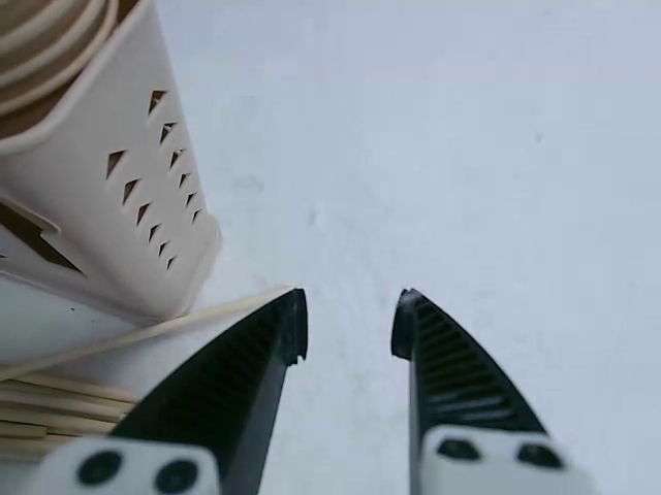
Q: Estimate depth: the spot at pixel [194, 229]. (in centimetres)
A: About 22.7 cm
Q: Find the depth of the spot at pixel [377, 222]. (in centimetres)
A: About 28.5 cm
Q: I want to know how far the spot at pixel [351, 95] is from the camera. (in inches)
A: About 12.9 in
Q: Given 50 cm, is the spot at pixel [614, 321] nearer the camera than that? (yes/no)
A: Yes
